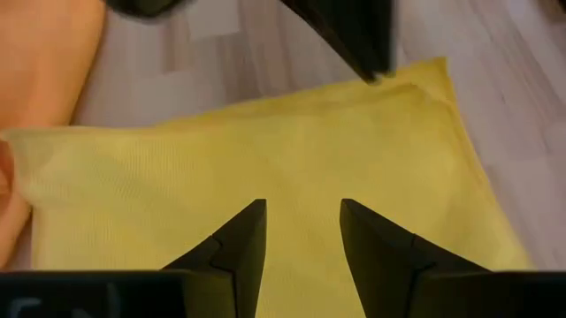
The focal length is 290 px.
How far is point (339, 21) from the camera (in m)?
0.131
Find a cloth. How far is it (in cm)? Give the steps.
Location: (264, 151)
Opposite edges: (33, 250), (483, 173)
Apparent span = sqrt((483 - 33)^2 + (250 - 173)^2) = 457 px
True span: about 29.9 cm
Depth = focal length * true span / apparent span = 290 * 29.9 / 457 = 19.0 cm
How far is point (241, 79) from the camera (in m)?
0.217
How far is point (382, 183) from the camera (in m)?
0.189
